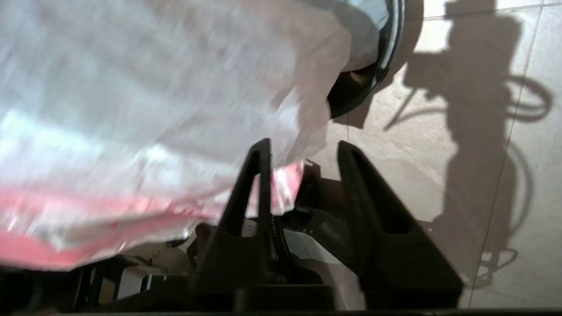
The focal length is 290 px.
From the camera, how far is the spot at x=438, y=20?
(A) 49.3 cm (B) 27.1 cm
A
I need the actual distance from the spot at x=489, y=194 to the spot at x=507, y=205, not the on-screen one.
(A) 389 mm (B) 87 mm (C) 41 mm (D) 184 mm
C
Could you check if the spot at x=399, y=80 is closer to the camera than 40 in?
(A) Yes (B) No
A
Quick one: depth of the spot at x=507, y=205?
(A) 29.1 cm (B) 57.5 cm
B
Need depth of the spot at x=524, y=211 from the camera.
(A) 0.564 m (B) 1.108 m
A
